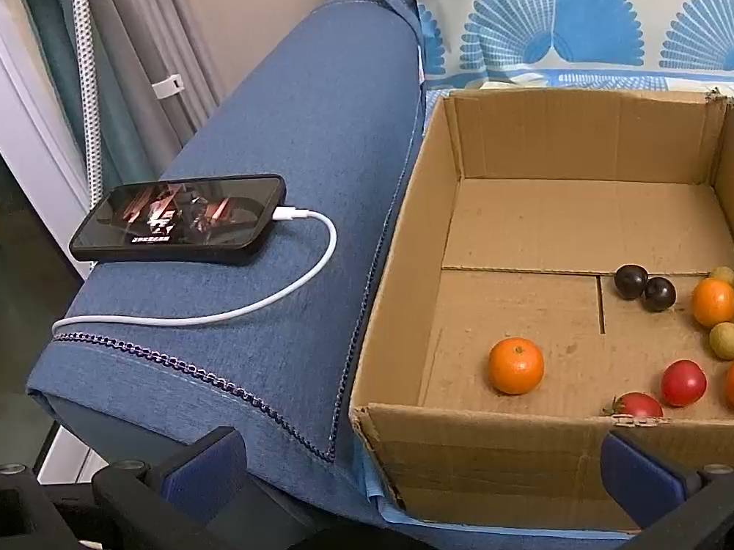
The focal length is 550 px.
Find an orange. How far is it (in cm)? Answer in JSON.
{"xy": [516, 361], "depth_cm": 35.4}
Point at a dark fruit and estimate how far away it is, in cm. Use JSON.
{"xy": [630, 279], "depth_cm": 40.3}
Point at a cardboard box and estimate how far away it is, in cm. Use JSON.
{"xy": [533, 193], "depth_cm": 51.4}
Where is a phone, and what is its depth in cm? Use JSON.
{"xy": [186, 219], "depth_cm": 33.4}
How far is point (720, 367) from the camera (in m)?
0.353
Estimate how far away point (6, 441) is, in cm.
94.3
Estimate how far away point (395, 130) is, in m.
0.549
